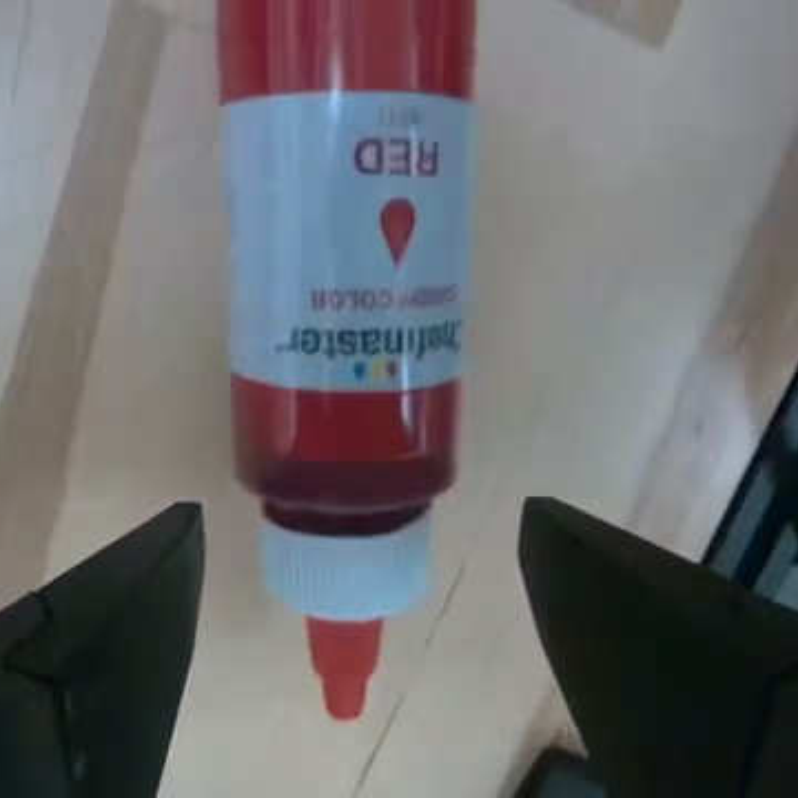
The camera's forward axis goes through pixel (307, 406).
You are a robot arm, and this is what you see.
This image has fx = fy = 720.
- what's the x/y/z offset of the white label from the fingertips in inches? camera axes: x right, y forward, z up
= -0.2, -0.9, 1.9
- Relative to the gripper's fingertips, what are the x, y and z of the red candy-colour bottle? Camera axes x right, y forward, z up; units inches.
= -0.2, -1.0, 2.3
